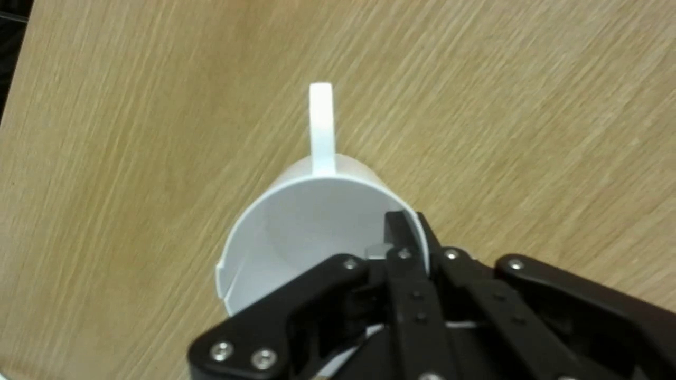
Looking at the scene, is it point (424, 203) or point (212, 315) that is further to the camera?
point (212, 315)

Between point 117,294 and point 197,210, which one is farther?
point 117,294

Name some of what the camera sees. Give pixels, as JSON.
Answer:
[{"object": "white mug", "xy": [317, 222]}]

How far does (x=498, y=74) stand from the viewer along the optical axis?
172mm

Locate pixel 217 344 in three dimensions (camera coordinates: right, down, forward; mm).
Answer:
(-27, 34, 86)

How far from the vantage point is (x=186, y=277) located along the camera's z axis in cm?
24.5

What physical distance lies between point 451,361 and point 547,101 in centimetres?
13.9

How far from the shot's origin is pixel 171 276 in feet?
0.813

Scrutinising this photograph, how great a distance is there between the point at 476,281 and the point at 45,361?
1.149 ft

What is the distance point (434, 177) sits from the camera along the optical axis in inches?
7.46

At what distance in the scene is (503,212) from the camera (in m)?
0.186

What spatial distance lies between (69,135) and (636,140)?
306mm

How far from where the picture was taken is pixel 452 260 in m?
0.125

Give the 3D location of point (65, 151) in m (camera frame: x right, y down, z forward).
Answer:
(-0.174, -0.026, 0.248)

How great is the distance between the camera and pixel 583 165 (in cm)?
17.2

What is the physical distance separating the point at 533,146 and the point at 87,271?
0.287 m

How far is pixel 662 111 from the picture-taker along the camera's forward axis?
160 mm

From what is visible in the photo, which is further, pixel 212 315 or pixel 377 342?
pixel 212 315
